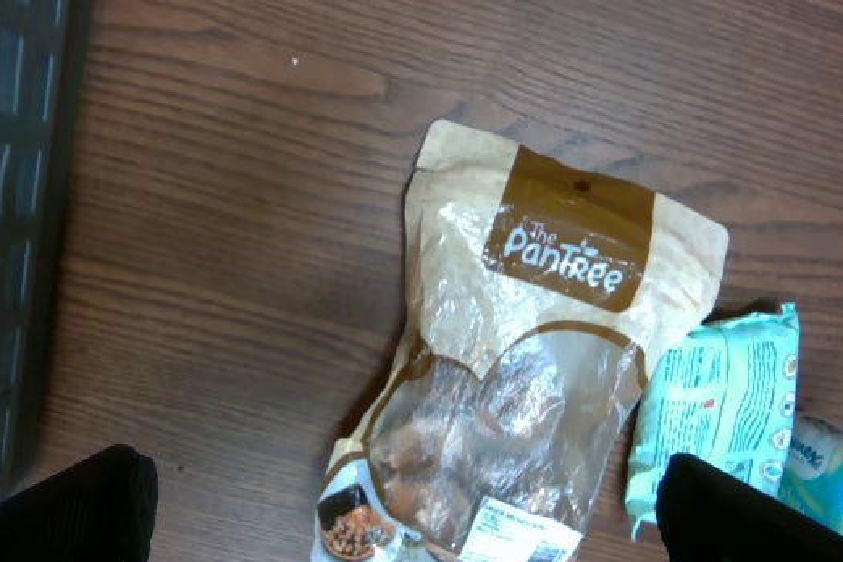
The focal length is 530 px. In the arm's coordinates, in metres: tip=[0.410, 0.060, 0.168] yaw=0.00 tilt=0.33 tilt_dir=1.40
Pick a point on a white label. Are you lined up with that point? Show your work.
White label: pixel (519, 543)
Going straight down, the gripper lands at: (378, 313)
Offset right in the image ~ 0.066 m
Offset up in the image ~ -0.104 m
Image right, in the arm's axes = (cos(yaw), sin(yaw)) = (cos(0.00), sin(0.00)) = (1.000, 0.000)
Image up, in the arm's axes = (-sin(yaw), cos(yaw)) = (0.000, 1.000)
Move = offset right * image right + offset up * image up = 0.066 * (1.000, 0.000) + (-0.104) * (0.000, 1.000) = (0.066, -0.104) m
New position = tip + move = (0.410, 0.060) + (0.066, -0.104) = (0.476, -0.044) m
Distance to move = sqrt(0.066**2 + (-0.104)**2) = 0.123 m
Lined up (within 0.02 m)? 0.123 >= 0.02, so no
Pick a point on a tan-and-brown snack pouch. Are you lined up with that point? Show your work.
Tan-and-brown snack pouch: pixel (566, 264)
Going straight down, the gripper lands at: (378, 313)
Offset right in the image ~ 0.082 m
Offset up in the image ~ 0.029 m
Image right, in the arm's axes = (cos(yaw), sin(yaw)) = (cos(0.00), sin(0.00)) = (1.000, 0.000)
Image up, in the arm's axes = (-sin(yaw), cos(yaw)) = (0.000, 1.000)
Move = offset right * image right + offset up * image up = 0.082 * (1.000, 0.000) + 0.029 * (0.000, 1.000) = (0.082, 0.029) m
New position = tip + move = (0.410, 0.060) + (0.082, 0.029) = (0.492, 0.089) m
Distance to move = sqrt(0.082**2 + 0.029**2) = 0.087 m
Lined up (within 0.02 m)? 0.087 >= 0.02, so no
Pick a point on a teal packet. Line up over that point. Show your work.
Teal packet: pixel (716, 406)
Going straight down, the gripper lands at: (378, 313)
Offset right in the image ~ 0.165 m
Offset up in the image ~ -0.041 m
Image right, in the arm's axes = (cos(yaw), sin(yaw)) = (cos(0.00), sin(0.00)) = (1.000, 0.000)
Image up, in the arm's axes = (-sin(yaw), cos(yaw)) = (0.000, 1.000)
Move = offset right * image right + offset up * image up = 0.165 * (1.000, 0.000) + (-0.041) * (0.000, 1.000) = (0.165, -0.041) m
New position = tip + move = (0.410, 0.060) + (0.165, -0.041) = (0.575, 0.019) m
Distance to move = sqrt(0.165**2 + (-0.041)**2) = 0.170 m
Lined up before moving (within 0.02 m)? 0.170 >= 0.02, so no
